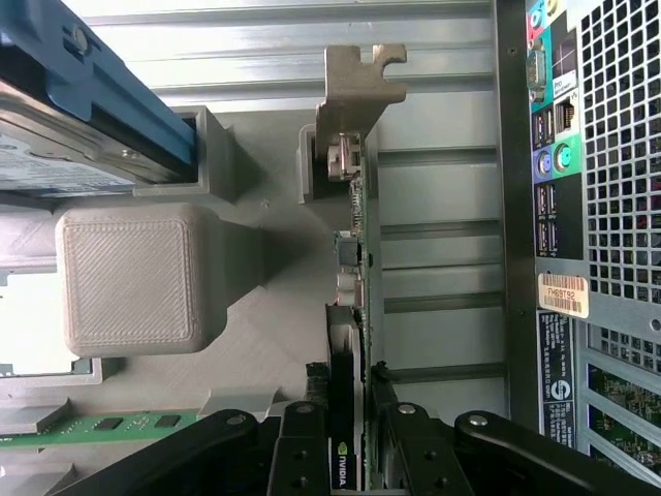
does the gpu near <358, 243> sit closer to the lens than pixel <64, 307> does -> No
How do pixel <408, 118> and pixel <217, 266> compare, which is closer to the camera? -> Pixel <217, 266> is closest.
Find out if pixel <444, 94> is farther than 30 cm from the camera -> No
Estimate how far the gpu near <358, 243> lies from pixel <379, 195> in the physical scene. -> roughly 8.4 cm
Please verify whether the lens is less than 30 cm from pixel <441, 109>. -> Yes
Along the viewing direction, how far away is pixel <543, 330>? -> About 20.8 cm.
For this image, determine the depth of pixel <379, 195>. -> Maybe 22.2 cm.
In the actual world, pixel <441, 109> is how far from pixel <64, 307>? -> Somewhere around 20.4 cm.
